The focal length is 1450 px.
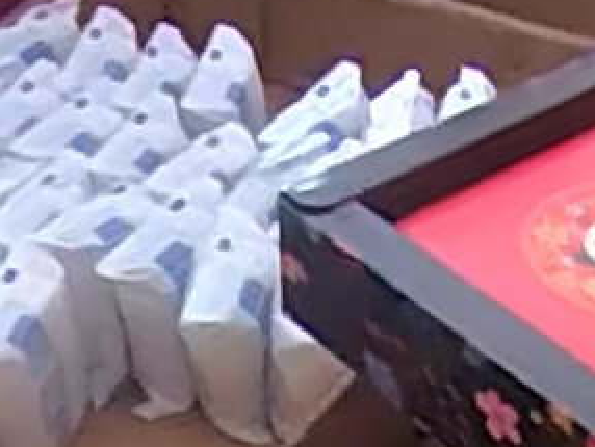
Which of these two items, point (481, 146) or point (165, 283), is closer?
point (481, 146)

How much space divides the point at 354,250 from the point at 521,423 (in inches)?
3.46

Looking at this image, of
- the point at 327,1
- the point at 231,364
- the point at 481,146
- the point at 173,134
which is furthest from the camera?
the point at 327,1

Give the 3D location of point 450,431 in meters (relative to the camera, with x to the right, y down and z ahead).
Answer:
(0.051, 0.070, 0.480)

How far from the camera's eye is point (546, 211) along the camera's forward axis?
1.699 ft

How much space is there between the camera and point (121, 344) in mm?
656

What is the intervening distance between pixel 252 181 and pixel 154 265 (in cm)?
9.0

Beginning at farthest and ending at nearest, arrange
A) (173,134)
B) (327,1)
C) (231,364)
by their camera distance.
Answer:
(327,1), (173,134), (231,364)

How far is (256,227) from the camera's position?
26.87 inches

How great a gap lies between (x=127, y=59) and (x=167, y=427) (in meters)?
0.249

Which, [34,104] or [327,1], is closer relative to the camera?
[34,104]

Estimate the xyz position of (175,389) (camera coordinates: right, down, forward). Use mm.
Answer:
(-56, 78, 680)

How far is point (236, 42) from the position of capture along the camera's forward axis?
83.2cm

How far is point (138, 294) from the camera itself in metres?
0.644

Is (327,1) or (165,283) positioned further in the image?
(327,1)

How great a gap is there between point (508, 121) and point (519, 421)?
6.44 inches

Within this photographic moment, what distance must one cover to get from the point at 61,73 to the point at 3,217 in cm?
15.2

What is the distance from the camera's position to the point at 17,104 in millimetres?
791

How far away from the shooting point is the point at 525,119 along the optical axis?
22.55 inches

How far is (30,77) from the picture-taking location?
2.674 feet

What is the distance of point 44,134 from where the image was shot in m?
0.759

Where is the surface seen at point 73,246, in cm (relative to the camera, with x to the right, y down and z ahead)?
(-10.1, 1.1, 67.0)

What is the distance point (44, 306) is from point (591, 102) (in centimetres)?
24.8
